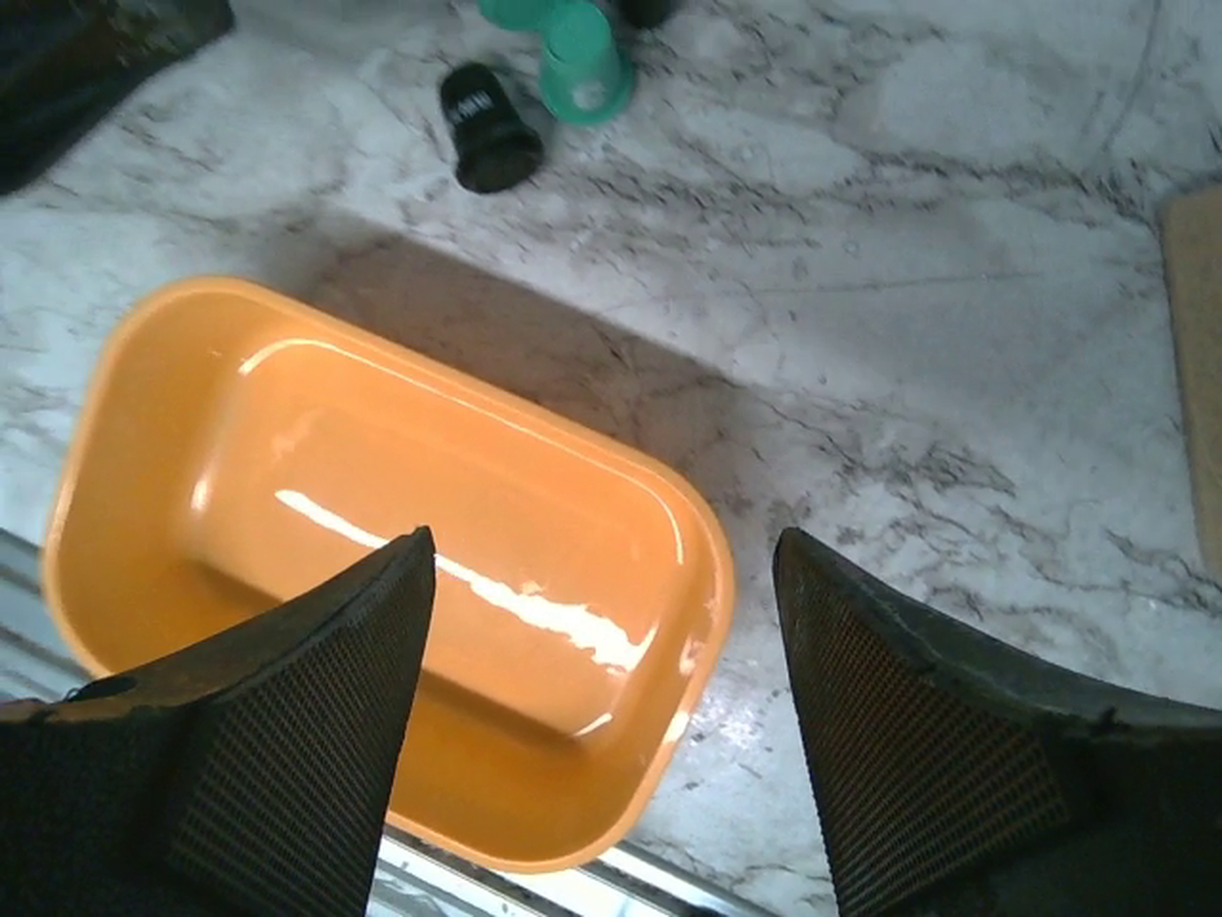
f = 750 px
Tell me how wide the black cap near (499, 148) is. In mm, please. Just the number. 27
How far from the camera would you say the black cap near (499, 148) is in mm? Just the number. 279
